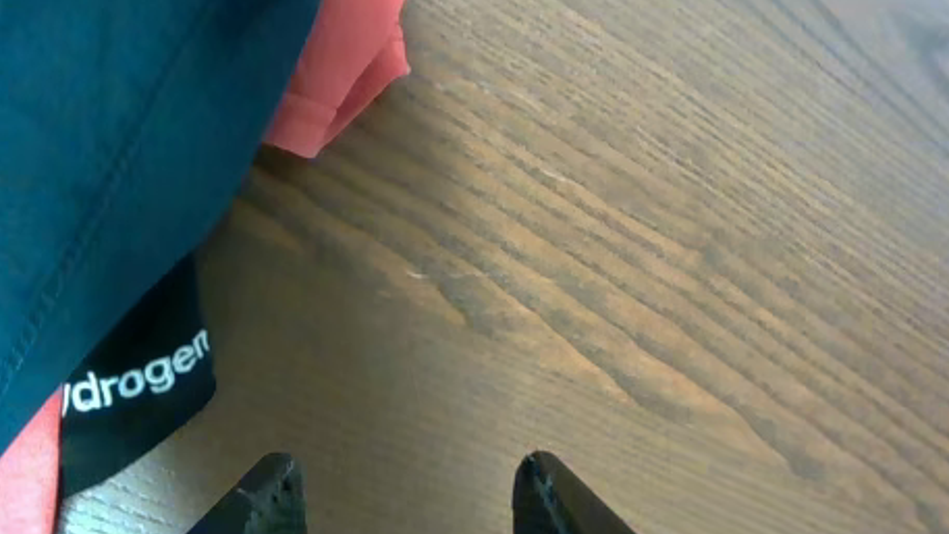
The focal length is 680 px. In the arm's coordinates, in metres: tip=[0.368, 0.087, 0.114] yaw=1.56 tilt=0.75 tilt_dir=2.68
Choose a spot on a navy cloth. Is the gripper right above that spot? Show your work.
Navy cloth: at (25, 34)
Spot straight below the gripper: (258, 433)
Error right in the picture ≈ -0.068 m
Error up in the picture ≈ 0.096 m
Picture right, in the arm's axes = (cos(yaw), sin(yaw)) = (cos(1.56), sin(1.56)) = (0.011, 1.000)
Picture up, in the arm's axes = (-sin(yaw), cos(yaw)) = (-1.000, 0.011)
Move = error right × picture right + error up × picture up = -0.068 × (0.011, 1.000) + 0.096 × (-1.000, 0.011) = (-0.097, -0.067) m
Goal = tip + move = (0.368, 0.087) + (-0.097, -0.067) = (0.271, 0.020) m
Distance to move = √((-0.097)² + (-0.067)²) = 0.118 m
Lined up (within 0.02 m)? 0.118 ≥ 0.02, so no
